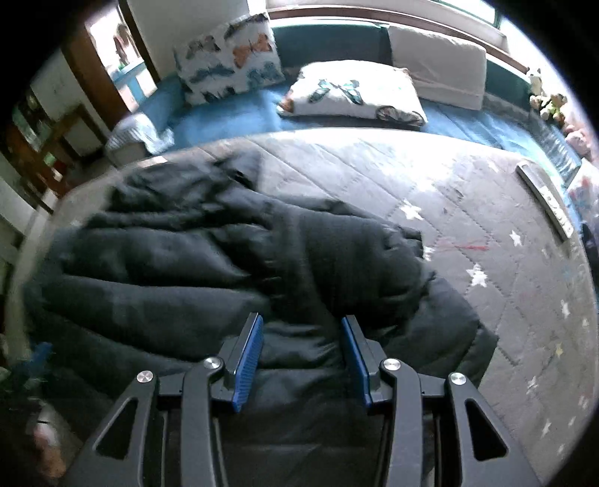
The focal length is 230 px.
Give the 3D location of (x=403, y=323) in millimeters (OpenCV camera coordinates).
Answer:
(57, 36, 115)

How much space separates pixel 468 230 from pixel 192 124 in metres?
1.176

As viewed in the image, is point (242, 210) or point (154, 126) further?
point (154, 126)

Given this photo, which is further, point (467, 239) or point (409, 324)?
point (467, 239)

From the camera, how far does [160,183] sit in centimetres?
16.5

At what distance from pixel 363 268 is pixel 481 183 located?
0.259 meters

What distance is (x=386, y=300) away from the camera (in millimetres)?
115

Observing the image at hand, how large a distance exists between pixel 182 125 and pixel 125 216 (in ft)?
3.602

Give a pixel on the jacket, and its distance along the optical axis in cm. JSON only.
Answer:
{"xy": [224, 262], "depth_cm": 13.6}

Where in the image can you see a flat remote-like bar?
(546, 198)

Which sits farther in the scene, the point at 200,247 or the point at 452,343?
the point at 200,247

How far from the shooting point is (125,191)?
0.521 feet

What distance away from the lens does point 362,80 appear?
740mm

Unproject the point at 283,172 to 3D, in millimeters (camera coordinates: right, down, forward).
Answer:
(-17, -88, 226)

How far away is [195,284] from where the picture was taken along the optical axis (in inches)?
5.14

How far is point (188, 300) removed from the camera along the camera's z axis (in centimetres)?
11.8

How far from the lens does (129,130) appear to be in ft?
2.320

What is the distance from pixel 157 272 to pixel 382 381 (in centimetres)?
14.0

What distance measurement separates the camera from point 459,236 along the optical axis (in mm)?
199
